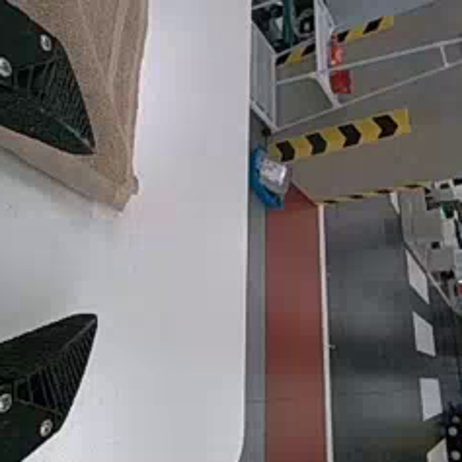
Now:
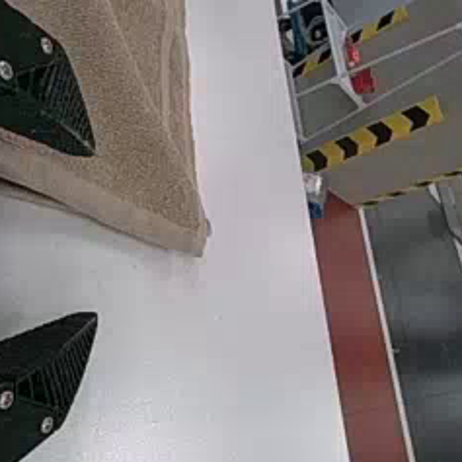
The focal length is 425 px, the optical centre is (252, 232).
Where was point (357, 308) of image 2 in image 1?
[301, 301]
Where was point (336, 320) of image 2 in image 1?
[279, 309]
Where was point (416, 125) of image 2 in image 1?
[384, 133]
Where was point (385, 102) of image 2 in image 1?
[359, 105]
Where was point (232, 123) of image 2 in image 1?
[184, 93]
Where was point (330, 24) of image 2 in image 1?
[319, 19]
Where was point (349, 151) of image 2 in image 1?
[318, 147]
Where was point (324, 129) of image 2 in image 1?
[297, 122]
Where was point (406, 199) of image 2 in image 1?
[366, 204]
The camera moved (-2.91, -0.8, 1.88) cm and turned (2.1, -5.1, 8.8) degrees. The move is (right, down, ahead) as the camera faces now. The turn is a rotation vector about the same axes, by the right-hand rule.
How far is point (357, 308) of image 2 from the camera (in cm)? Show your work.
Same point in image 1: (301, 301)
Lens distortion: small
Corrected for the turn = (301, 301) rotated by (-2.1, 5.1, -8.8) degrees = (352, 307)
Disparity in x = 352 - 357 = -5 px, too small to triangulate
Estimated depth ≈ 256.3 cm
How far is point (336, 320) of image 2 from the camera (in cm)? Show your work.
Same point in image 1: (279, 309)
Lens distortion: small
Corrected for the turn = (279, 309) rotated by (-2.1, 5.1, -8.8) degrees = (330, 318)
Disparity in x = 330 - 336 = -6 px, too small to triangulate
Estimated depth ≈ 226.8 cm
